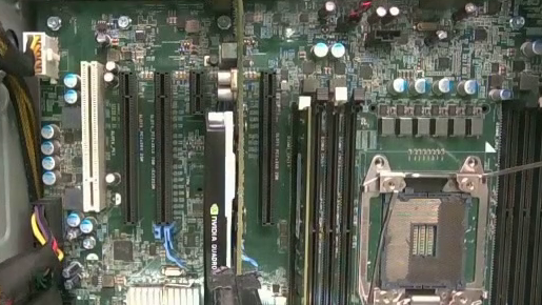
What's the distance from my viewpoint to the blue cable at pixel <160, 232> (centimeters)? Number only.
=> 24.5
